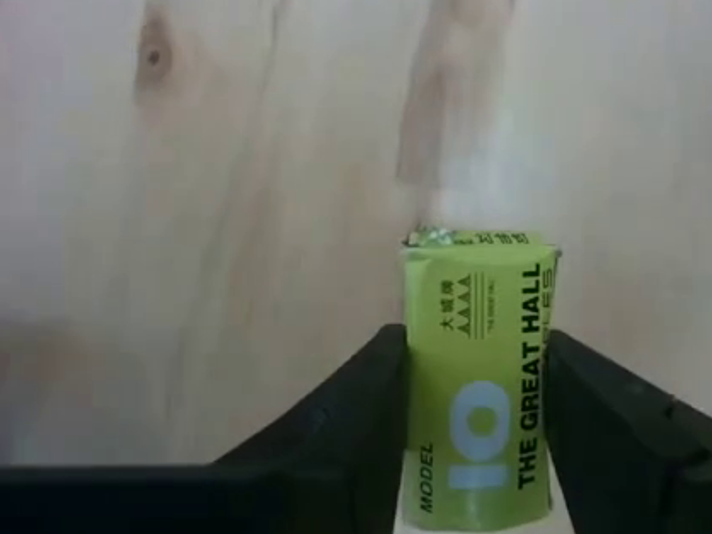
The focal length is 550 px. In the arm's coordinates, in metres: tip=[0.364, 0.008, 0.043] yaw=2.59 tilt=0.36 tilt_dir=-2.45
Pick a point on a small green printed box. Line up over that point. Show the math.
Small green printed box: at (474, 396)
Going straight down, the gripper lands at: (474, 354)
Gap right in the picture: about -0.003 m
Gap up in the picture: about -0.005 m
Picture right, in the arm's axes = (cos(yaw), sin(yaw)) = (cos(2.59), sin(2.59)) = (-0.852, 0.524)
Picture up, in the arm's axes = (-sin(yaw), cos(yaw)) = (-0.524, -0.852)
Move = gap right * picture right + gap up * picture up = -0.003 * (-0.852, 0.524) + (-0.005) * (-0.524, -0.852) = (0.005, 0.003) m
Target = tip + move = (0.364, 0.008) + (0.005, 0.003) = (0.369, 0.011) m
Length of the move = sqrt(0.005^2 + 0.003^2) = 0.006 m
Already lined up (within 0.02 m)? 0.006 < 0.02, so yes
